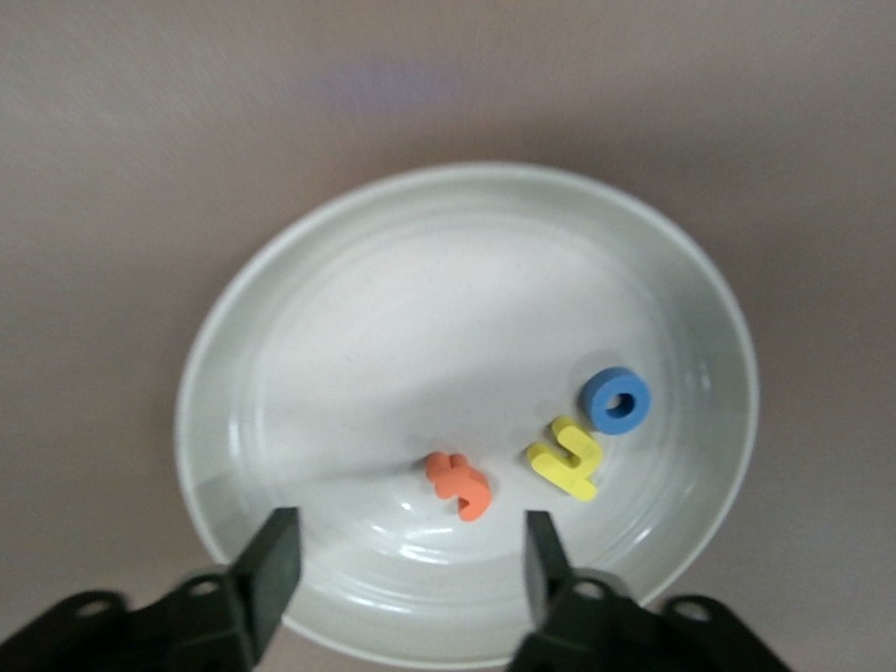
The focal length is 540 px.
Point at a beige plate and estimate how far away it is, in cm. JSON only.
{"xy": [420, 310], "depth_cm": 18.9}
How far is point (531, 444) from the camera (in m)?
0.212
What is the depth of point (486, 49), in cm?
16.4
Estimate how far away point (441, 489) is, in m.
0.206
